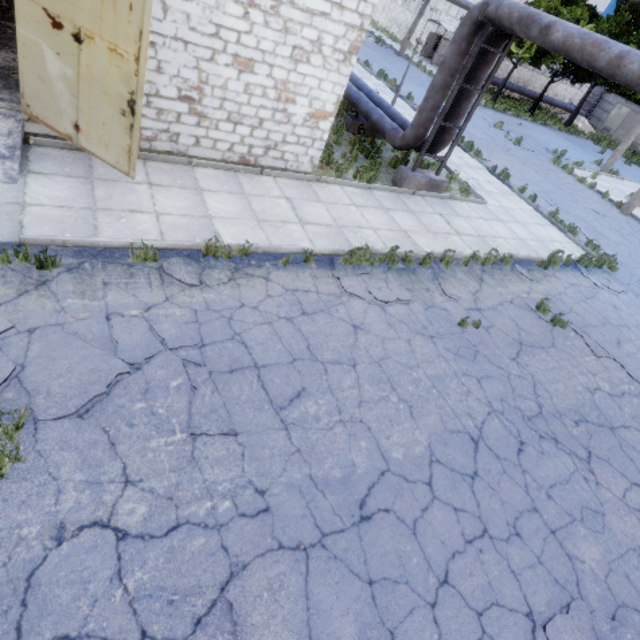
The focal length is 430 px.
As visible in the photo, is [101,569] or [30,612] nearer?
[30,612]

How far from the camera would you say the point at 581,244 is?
14.7 meters

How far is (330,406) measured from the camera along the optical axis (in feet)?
20.4

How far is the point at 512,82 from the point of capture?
127 ft

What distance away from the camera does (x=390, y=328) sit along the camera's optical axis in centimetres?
790

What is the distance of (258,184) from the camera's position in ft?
32.9

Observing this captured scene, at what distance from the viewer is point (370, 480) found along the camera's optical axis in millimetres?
5630

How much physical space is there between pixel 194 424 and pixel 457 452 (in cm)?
373

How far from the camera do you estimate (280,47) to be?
879cm

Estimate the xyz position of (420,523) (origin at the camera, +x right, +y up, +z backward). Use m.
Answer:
(1.23, -2.44, -5.45)

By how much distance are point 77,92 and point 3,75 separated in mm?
3141

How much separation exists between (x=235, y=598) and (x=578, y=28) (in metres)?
11.0

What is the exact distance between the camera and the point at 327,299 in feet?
25.8

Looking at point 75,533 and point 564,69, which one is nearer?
point 75,533

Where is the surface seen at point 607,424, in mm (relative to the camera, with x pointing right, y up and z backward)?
(5387, -1916, -8086)

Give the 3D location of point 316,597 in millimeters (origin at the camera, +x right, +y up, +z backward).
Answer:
(-21, -2707, -4546)

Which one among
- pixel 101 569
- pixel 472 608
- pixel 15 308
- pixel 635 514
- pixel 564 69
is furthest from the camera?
pixel 564 69

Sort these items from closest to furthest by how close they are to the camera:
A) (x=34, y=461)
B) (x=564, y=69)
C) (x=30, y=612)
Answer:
(x=30, y=612) → (x=34, y=461) → (x=564, y=69)

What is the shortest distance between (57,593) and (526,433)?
6.48 m

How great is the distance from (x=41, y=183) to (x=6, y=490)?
542cm

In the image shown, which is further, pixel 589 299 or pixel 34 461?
pixel 589 299

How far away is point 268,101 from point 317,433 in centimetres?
764

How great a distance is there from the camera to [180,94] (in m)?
8.82
